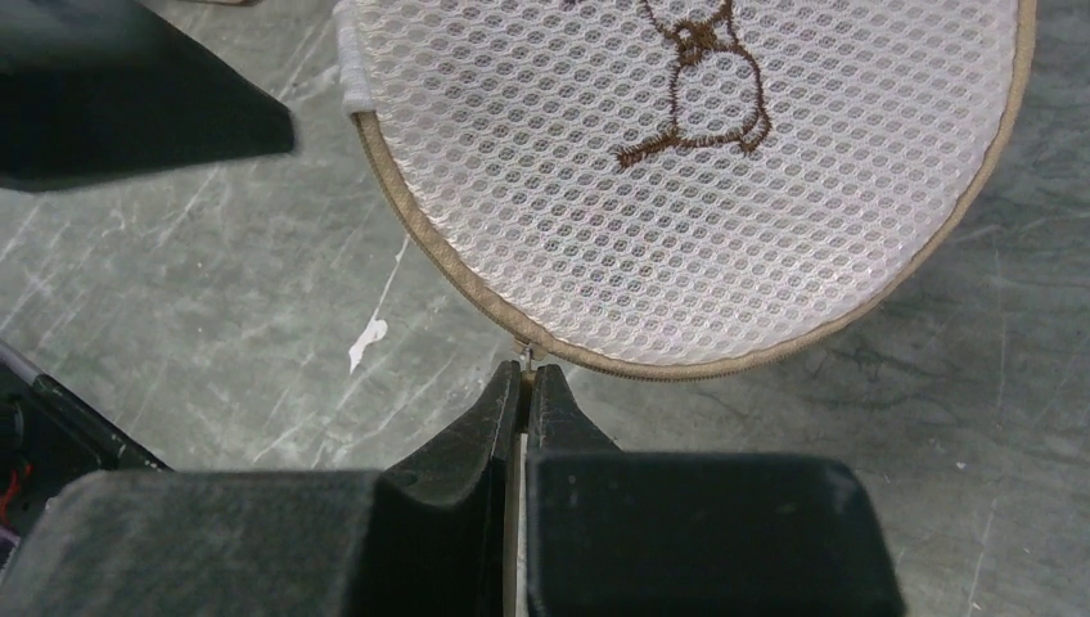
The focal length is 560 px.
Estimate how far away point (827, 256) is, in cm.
12.9
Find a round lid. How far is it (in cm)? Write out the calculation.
Position in the image: (679, 172)
Opposite edges: (386, 189), (978, 189)
Size in the image = 978 - 386 = 592 px
True size ~ 13.5 cm
Depth = focal length * true size / size in the image = 560 * 13.5 / 592 = 12.8 cm
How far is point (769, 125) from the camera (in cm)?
12.6
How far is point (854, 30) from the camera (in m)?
0.12
